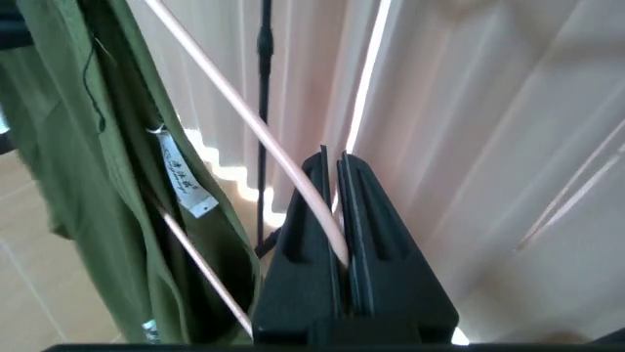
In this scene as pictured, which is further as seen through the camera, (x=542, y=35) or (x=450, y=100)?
(x=450, y=100)

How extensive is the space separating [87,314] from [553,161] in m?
1.315

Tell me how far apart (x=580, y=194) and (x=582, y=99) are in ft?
0.624

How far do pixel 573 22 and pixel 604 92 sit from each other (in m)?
0.129

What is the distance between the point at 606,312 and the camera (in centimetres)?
70.9

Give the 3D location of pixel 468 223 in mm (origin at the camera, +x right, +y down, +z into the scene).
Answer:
(398, 118, 789)

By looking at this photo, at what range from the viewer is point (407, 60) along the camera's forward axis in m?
0.599

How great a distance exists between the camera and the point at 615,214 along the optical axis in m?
0.575

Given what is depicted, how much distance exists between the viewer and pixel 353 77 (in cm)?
71.1

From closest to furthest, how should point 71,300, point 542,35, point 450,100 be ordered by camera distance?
point 542,35
point 450,100
point 71,300

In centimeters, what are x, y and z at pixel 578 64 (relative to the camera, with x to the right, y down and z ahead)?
(41.2, -17.1, 47.7)

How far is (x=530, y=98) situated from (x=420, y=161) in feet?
0.872

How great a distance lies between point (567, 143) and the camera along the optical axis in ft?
1.811

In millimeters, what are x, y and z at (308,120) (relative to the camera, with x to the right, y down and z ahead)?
(-3, -151, 864)

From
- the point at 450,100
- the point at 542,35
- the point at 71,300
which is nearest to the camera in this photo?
the point at 542,35

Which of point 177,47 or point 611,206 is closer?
point 611,206

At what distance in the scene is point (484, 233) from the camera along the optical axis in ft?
2.538

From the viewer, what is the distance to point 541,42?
46.5cm

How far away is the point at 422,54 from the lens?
0.576 metres

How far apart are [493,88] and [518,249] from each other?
1.355 ft

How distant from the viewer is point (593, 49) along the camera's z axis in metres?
0.458

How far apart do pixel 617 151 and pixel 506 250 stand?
13.07 inches

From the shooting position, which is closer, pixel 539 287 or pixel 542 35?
pixel 542 35
